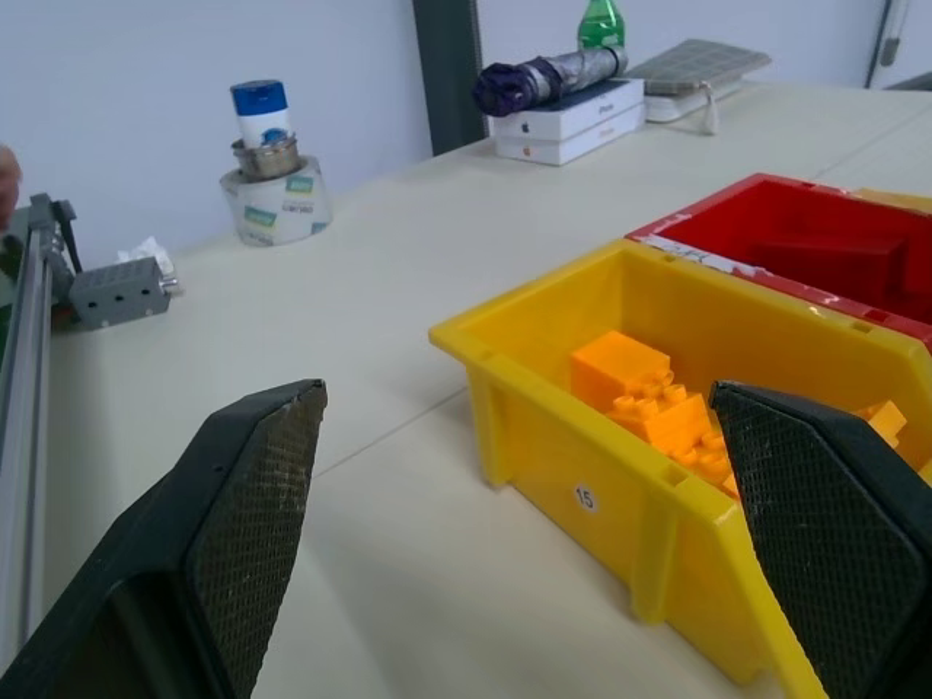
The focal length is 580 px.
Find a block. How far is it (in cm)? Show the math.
Pixel: (616, 364)
Endpoints: (571, 387), (655, 351)
Size in the image = √((655 − 571)² + (387 − 351)²) = 91 px
Real size ≈ 4.5 cm
Distance from the camera = focal length × real size ÷ size in the image = 580 × 4.5 ÷ 91 = 28.7 cm
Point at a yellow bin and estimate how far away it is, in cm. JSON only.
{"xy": [672, 535], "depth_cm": 17.1}
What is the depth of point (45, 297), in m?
0.381
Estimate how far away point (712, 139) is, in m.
0.647
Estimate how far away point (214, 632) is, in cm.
6.0
